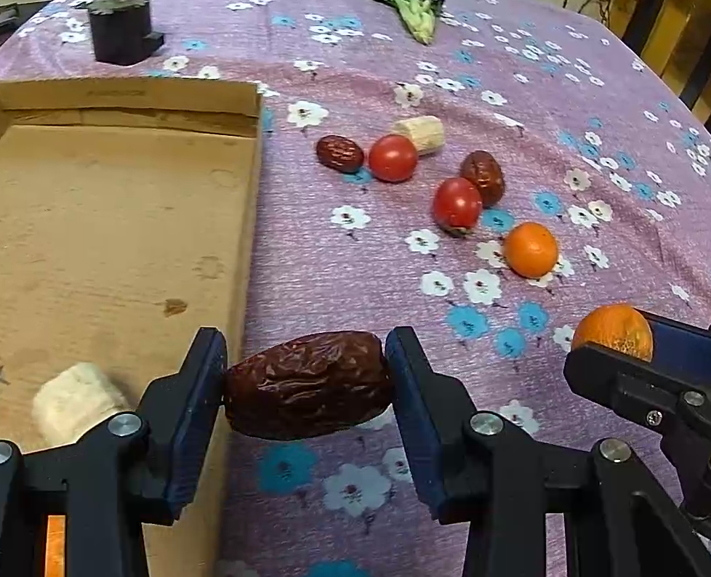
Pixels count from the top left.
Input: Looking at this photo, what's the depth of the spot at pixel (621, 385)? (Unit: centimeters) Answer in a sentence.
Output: The distance between the lens and the spot at pixel (621, 385) is 11.8 cm.
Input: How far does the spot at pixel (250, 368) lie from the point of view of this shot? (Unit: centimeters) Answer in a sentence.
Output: Seen from the camera, the spot at pixel (250, 368) lies at a depth of 10.7 cm.
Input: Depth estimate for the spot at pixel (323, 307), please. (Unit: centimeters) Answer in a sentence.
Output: The z-distance from the camera to the spot at pixel (323, 307) is 21.9 cm.
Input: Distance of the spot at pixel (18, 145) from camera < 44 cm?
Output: yes
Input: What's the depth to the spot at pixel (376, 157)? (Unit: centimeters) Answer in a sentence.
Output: Looking through the camera, the spot at pixel (376, 157) is about 26.7 cm away.
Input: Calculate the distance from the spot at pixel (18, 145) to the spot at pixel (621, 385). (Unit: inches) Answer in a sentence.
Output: The 3D distance between the spot at pixel (18, 145) and the spot at pixel (621, 385) comes to 14.0 in.
